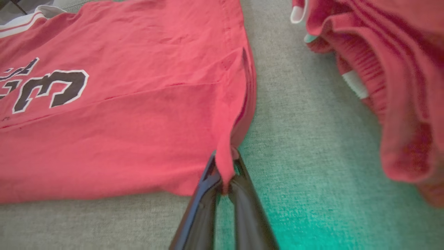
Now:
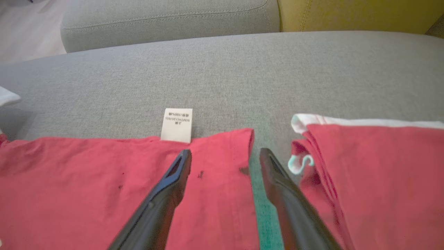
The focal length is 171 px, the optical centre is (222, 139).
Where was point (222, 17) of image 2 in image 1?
out of view
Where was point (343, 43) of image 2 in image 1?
out of view
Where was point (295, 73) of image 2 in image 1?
out of view
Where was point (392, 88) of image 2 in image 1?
out of view
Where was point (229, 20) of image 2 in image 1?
out of view
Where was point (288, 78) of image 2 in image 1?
out of view
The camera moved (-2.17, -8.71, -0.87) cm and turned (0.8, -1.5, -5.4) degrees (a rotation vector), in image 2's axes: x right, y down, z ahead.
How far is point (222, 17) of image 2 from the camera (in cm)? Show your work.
Same point in image 1: out of view, so can't triangulate
Depth ~ 36.4 cm
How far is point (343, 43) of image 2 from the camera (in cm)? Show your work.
Same point in image 1: out of view, so can't triangulate
Depth ~ 22.5 cm
